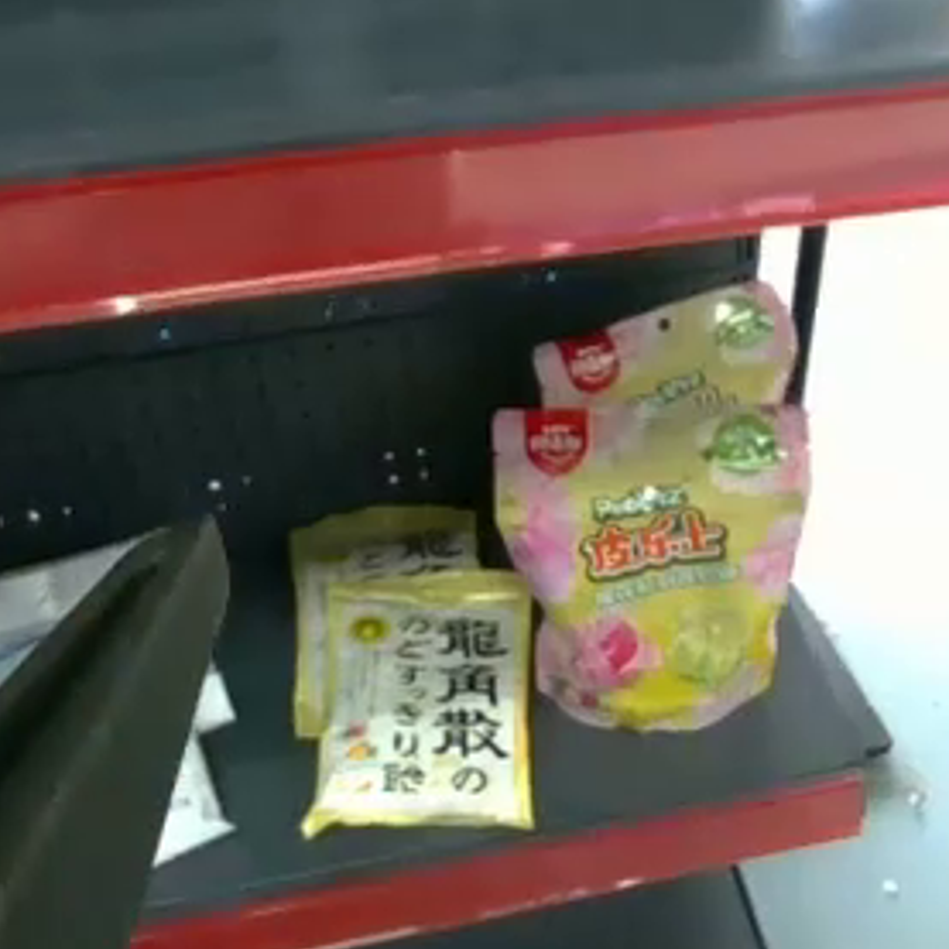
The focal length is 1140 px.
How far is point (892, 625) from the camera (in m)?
1.596
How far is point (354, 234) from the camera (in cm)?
34.0
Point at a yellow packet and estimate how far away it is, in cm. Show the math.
Position in the image: (426, 731)
Edges: (332, 704), (527, 701)
Span in the image = sqrt((527 - 332)**2 + (704 - 701)**2) = 195 px
Actual span ~ 11.9 cm
Distance = focal length * actual span / span in the image = 1140 * 11.9 / 195 = 69.6 cm
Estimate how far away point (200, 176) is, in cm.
32.4
